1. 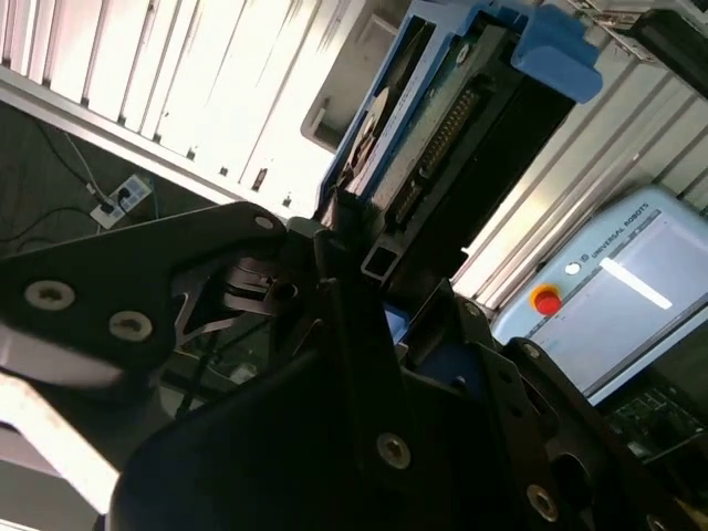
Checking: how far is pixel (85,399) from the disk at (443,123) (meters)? 0.089 metres
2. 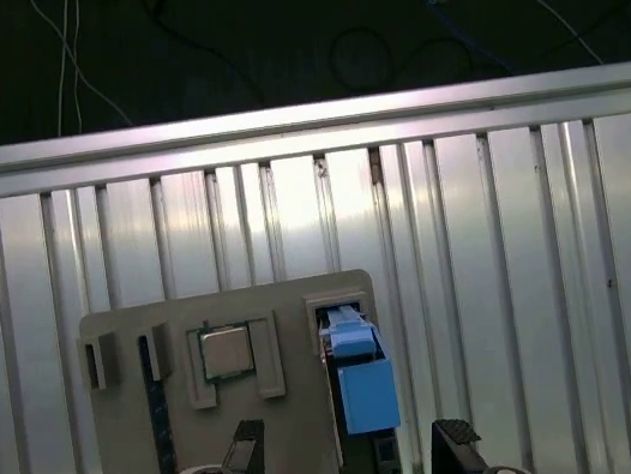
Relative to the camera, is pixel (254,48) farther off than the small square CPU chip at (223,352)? Yes
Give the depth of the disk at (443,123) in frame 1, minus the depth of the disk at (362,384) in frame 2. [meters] -0.079 metres
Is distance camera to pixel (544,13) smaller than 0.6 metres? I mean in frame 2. No
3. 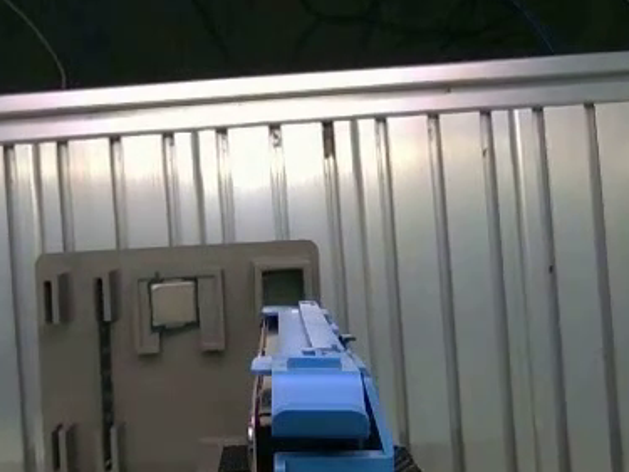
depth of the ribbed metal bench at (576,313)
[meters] 0.520 metres
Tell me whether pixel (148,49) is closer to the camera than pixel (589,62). No
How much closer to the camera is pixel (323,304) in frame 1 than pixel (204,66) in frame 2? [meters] 1.105 metres
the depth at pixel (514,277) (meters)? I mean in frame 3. 0.516 metres
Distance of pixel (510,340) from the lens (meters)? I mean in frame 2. 0.343 metres
